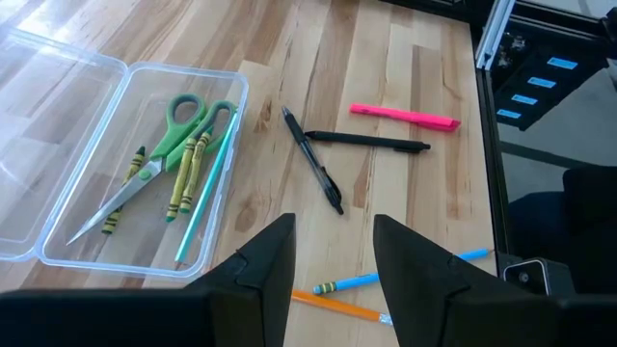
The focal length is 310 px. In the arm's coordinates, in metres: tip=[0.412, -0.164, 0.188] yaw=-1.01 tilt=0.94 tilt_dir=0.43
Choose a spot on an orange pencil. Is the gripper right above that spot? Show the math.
Orange pencil: pixel (303, 297)
Going straight down, the gripper lands at: (288, 317)
Gap right in the picture ≈ 0.012 m
Gap up in the picture ≈ 0.016 m
Picture right, in the arm's axes = (cos(yaw), sin(yaw)) = (cos(-1.01), sin(-1.01)) = (0.532, -0.847)
Picture up, in the arm's axes = (-sin(yaw), cos(yaw)) = (0.847, 0.532)
Move = gap right * picture right + gap up * picture up = 0.012 * (0.532, -0.847) + 0.016 * (0.847, 0.532) = (0.020, -0.002) m
New position = tip + move = (0.412, -0.164) + (0.020, -0.002) = (0.432, -0.166) m
Length of the move = sqrt(0.020^2 + (-0.002)^2) = 0.02010 m
Lined up (within 0.02 m)? 0.02010 >= 0.02, so no
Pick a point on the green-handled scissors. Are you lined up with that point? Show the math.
Green-handled scissors: pixel (166, 155)
Going straight down, the gripper lands at: (288, 317)
Gap right in the picture ≈ -0.125 m
Gap up in the picture ≈ 0.140 m
Picture right, in the arm's axes = (cos(yaw), sin(yaw)) = (cos(-1.01), sin(-1.01)) = (0.532, -0.847)
Picture up, in the arm's axes = (-sin(yaw), cos(yaw)) = (0.847, 0.532)
Move = gap right * picture right + gap up * picture up = -0.125 * (0.532, -0.847) + 0.140 * (0.847, 0.532) = (0.052, 0.180) m
New position = tip + move = (0.412, -0.164) + (0.052, 0.180) = (0.464, 0.016) m
Length of the move = sqrt(0.052^2 + 0.180^2) = 0.187 m
Lined up (within 0.02 m)? 0.187 >= 0.02, so no
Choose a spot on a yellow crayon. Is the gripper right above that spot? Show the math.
Yellow crayon: pixel (112, 220)
Going straight down, the gripper lands at: (288, 317)
Gap right in the picture ≈ -0.157 m
Gap up in the picture ≈ 0.073 m
Picture right, in the arm's axes = (cos(yaw), sin(yaw)) = (cos(-1.01), sin(-1.01)) = (0.532, -0.847)
Picture up, in the arm's axes = (-sin(yaw), cos(yaw)) = (0.847, 0.532)
Move = gap right * picture right + gap up * picture up = -0.157 * (0.532, -0.847) + 0.073 * (0.847, 0.532) = (-0.022, 0.172) m
New position = tip + move = (0.412, -0.164) + (-0.022, 0.172) = (0.390, 0.008) m
Length of the move = sqrt((-0.022)^2 + 0.172^2) = 0.173 m
Lined up (within 0.02 m)? 0.173 >= 0.02, so no
